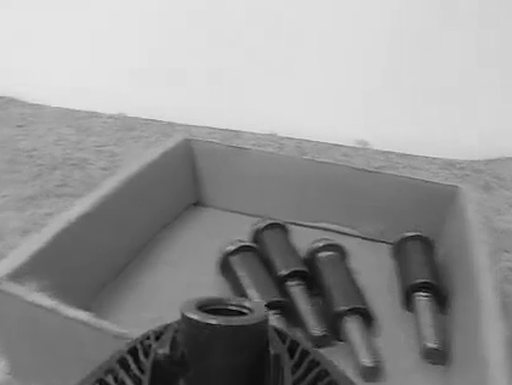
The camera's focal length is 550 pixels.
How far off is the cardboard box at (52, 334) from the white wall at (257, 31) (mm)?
298
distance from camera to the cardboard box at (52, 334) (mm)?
164
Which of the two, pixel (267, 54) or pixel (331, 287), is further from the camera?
pixel (267, 54)
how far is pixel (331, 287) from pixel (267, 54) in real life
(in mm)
243
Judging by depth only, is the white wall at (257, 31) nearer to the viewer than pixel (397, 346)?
no
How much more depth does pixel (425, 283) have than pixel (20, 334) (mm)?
55
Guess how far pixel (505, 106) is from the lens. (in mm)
397
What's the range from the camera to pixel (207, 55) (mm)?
424
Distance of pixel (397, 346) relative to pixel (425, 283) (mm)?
30
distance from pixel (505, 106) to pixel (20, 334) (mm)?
352
